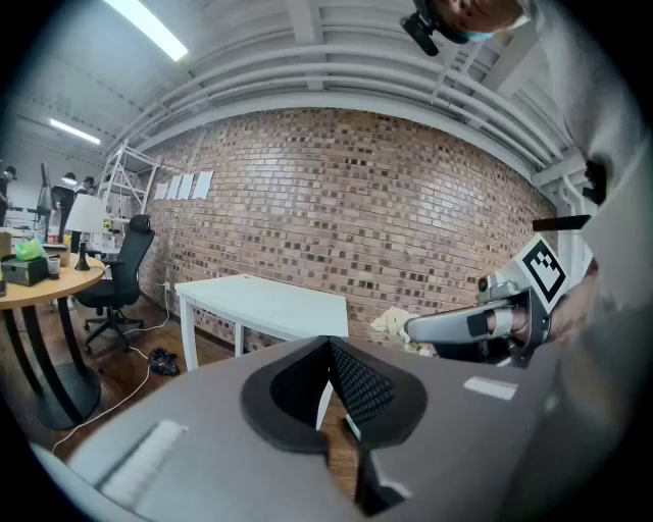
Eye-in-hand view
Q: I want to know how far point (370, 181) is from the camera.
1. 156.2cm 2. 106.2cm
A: 2
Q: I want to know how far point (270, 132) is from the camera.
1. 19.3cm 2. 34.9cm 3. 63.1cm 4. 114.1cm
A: 4
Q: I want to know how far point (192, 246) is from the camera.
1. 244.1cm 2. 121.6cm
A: 2
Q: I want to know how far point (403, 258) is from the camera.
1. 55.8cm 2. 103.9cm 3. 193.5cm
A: 2
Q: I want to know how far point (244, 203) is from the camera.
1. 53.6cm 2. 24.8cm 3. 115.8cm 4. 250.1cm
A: 3
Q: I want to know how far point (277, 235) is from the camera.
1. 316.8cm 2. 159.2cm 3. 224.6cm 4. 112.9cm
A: 4
